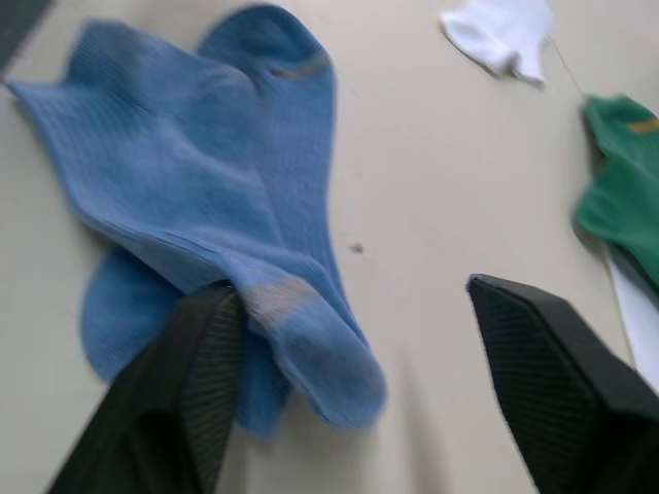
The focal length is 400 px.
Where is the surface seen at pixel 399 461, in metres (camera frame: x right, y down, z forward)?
(0.024, 0.074, 0.138)

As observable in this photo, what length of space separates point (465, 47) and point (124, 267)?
0.996 feet

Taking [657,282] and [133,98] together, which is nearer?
[133,98]

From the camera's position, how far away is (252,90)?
0.200 m

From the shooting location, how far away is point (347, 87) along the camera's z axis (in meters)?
0.237

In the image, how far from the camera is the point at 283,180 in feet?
0.584

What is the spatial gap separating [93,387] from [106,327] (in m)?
0.018

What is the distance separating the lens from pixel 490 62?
315mm

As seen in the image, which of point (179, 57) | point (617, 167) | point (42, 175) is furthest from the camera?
point (617, 167)

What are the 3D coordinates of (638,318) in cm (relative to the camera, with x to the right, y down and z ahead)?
(16.3, 3.7, 20.9)

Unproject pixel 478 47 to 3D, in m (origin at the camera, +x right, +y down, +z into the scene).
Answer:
(0.120, -0.160, 0.320)

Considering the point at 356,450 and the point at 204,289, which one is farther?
the point at 356,450

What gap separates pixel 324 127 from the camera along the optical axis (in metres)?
0.206

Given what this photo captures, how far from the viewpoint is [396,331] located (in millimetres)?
161

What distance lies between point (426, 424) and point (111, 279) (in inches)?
4.80

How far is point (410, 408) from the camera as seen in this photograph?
0.148 metres

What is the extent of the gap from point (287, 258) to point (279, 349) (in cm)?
5.9

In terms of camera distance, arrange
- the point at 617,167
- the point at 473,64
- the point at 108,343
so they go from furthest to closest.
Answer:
the point at 473,64 → the point at 617,167 → the point at 108,343

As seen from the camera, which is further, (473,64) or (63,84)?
(473,64)

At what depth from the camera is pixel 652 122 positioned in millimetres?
328

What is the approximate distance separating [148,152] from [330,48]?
0.145 metres

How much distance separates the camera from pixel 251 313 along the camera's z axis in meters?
0.092

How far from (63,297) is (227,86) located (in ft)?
0.376
